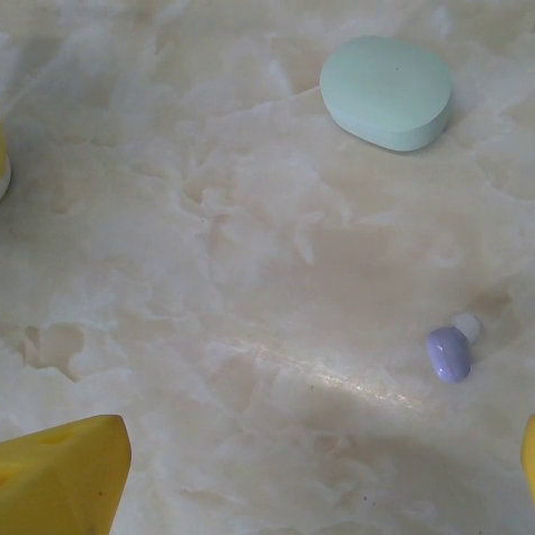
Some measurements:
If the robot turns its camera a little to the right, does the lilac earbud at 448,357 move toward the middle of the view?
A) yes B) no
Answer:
A) yes
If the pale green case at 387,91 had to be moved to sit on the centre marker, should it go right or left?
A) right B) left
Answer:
B) left
